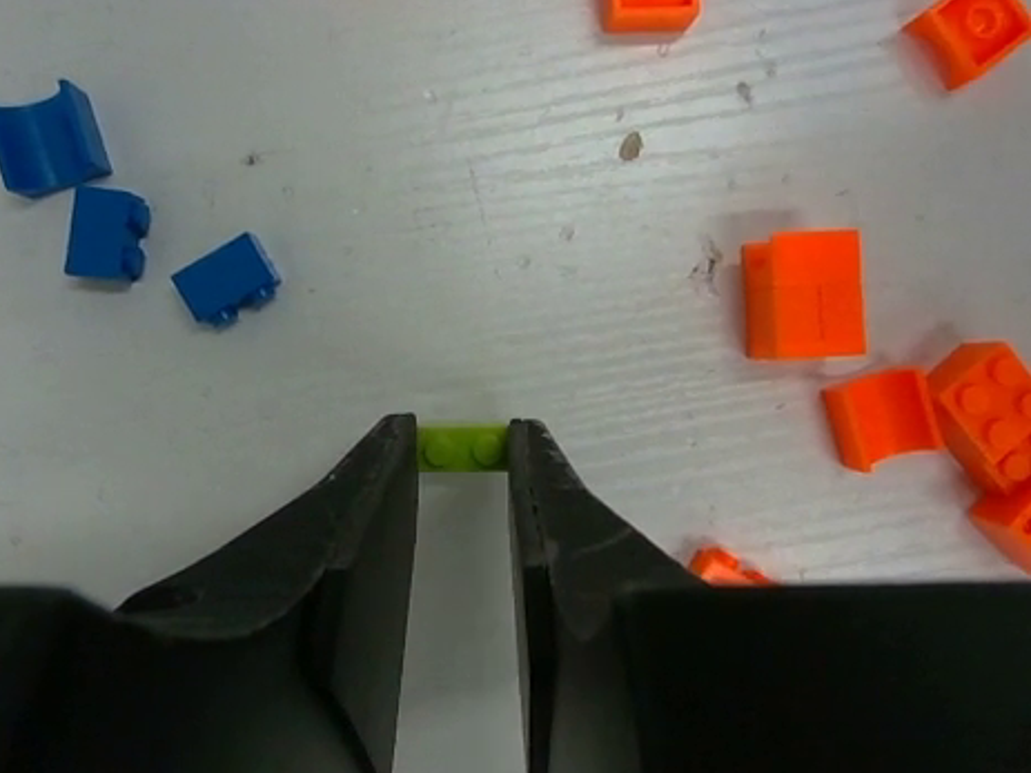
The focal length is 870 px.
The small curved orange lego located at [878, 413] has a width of 1.8 centimetres.
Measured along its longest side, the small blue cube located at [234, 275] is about 1.6 centimetres.
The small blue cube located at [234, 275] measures 1.1 centimetres across.
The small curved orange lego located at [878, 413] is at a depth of 16.0 centimetres.
